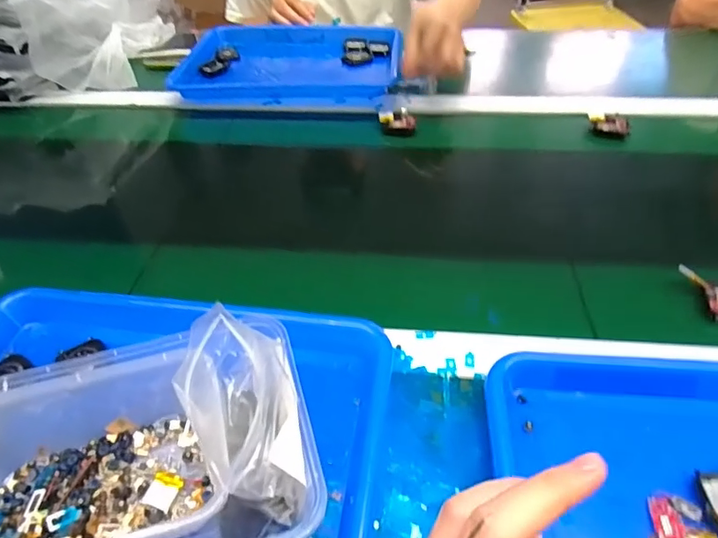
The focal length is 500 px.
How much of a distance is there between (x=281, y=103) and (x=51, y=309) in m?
0.42

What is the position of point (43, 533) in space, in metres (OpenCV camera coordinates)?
(-0.184, 0.154, 0.289)

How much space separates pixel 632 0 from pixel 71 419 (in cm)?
266.9

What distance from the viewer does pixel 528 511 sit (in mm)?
172

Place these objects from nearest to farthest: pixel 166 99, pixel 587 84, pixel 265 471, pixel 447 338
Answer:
pixel 265 471
pixel 447 338
pixel 166 99
pixel 587 84

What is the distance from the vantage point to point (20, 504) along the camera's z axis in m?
0.30

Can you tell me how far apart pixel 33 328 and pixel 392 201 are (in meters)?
0.92

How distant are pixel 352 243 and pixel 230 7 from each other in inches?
23.24

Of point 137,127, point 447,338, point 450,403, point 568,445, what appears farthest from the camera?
point 137,127

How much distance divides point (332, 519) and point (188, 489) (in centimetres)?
9.3

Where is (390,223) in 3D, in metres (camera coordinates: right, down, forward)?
(0.080, -0.116, 1.261)

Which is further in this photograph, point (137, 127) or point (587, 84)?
point (587, 84)

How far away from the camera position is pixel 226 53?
78.7 centimetres

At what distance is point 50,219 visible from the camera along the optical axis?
104.8 centimetres

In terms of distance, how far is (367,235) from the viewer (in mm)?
1261

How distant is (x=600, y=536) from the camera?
29.3cm

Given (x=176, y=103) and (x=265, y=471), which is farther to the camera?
(x=176, y=103)

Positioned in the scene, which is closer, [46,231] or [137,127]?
[137,127]

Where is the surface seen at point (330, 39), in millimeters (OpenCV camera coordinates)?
(-47, -376, 812)

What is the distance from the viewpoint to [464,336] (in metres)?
0.41

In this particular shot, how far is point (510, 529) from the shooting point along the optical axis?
169mm

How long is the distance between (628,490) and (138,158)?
3.201 feet

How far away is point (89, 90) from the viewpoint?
73.3cm
